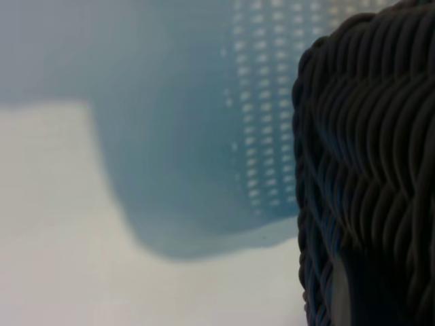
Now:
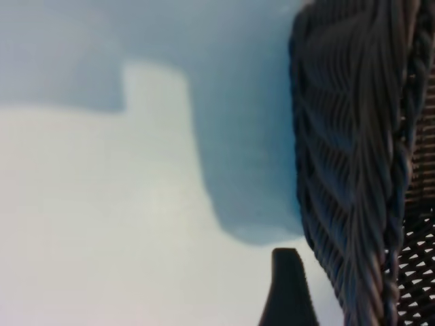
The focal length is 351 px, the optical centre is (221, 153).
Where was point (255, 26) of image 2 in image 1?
[269, 55]
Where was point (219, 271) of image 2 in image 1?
[217, 288]
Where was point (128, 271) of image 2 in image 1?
[129, 285]
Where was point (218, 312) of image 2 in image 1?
out of view
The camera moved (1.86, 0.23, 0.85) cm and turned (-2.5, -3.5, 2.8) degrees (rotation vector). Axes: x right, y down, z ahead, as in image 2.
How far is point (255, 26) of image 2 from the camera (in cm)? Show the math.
Same point in image 1: (269, 55)
Lens distortion: small
Corrected for the turn = (269, 55) rotated by (2.5, 3.5, -2.8) degrees = (286, 34)
Shift in x = 286 − 255 = 31 px
Pixels from centre = 286 − 221 = 65 px
Depth = (focal length × move right − pixels from centre × move ahead) ÷ shift = (351 × 1.86 − 65 × 0.85) ÷ 31 = (652.86 − 55.25) ÷ 31 = 597.61 ÷ 31 = 19.3 cm
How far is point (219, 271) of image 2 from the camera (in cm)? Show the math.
Same point in image 1: (217, 288)
Lens distortion: small
Corrected for the turn = (217, 288) rotated by (2.5, 3.5, -2.8) degrees = (244, 270)
Shift in x = 244 − 219 = 25 px
Pixels from centre = 244 − 221 = 23 px
Depth = (focal length × move right − pixels from centre × move ahead) ÷ shift = (351 × 1.86 − 23 × 0.85) ÷ 25 = (652.86 − 19.55) ÷ 25 = 633.31 ÷ 25 = 25.3 cm
